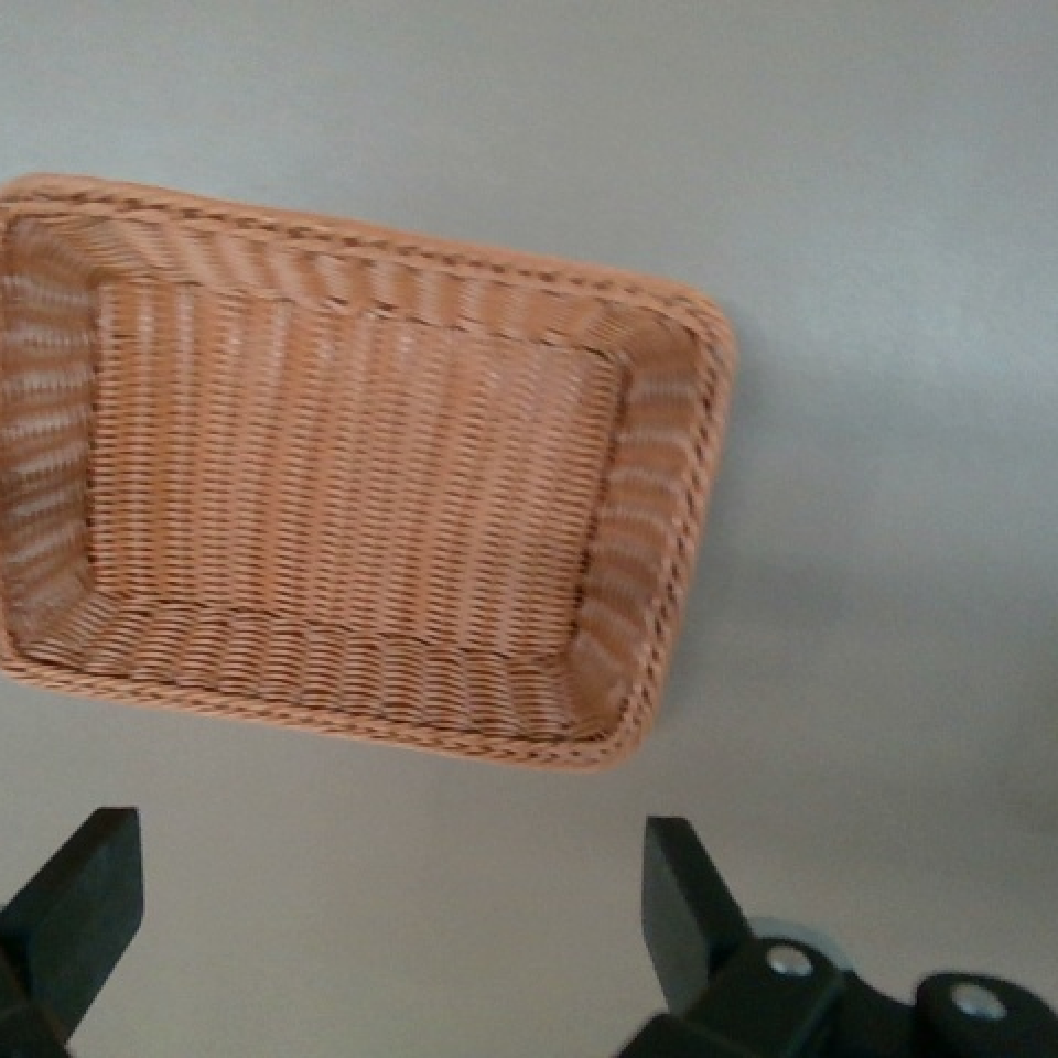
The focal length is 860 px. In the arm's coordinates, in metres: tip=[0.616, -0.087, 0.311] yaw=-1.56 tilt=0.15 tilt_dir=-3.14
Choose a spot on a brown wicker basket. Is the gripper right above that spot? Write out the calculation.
Brown wicker basket: at (331, 474)
Where the gripper would land: (428, 521)
Error right in the picture ≈ -0.052 m
Error up in the picture ≈ 0.027 m
Picture right, in the arm's axes = (cos(yaw), sin(yaw)) = (cos(-1.56), sin(-1.56)) = (0.011, -1.000)
Picture up, in the arm's axes = (-sin(yaw), cos(yaw)) = (1.000, 0.011)
Move = error right · picture right + error up · picture up = -0.052 · (0.011, -1.000) + 0.027 · (1.000, 0.011) = (0.026, 0.052) m
Target = tip + move = (0.616, -0.087) + (0.026, 0.052) = (0.642, -0.035) m
Length of the move = √(0.026² + 0.052²) = 0.058 m
Lined up (within 0.02 m)? 0.058 ≥ 0.02, so no
